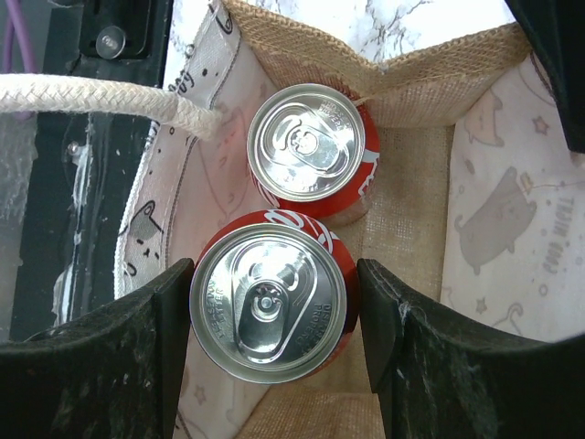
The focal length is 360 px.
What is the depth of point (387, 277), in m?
0.117
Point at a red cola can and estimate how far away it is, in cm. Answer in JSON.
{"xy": [275, 299], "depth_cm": 12.3}
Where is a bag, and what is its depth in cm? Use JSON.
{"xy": [236, 52], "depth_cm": 15.4}
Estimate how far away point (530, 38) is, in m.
0.108
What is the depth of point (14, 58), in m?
0.346
